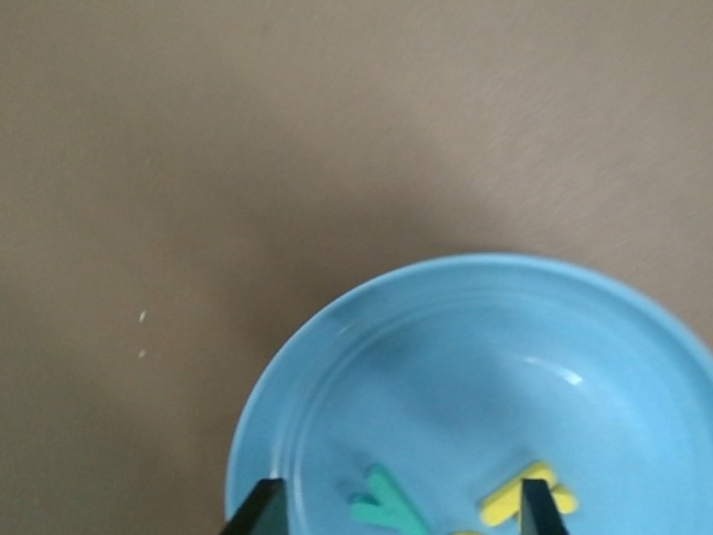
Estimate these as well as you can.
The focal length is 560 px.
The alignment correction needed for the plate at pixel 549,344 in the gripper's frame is 5 centimetres to the right and 4 centimetres up.
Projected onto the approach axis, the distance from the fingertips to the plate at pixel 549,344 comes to 5 centimetres.
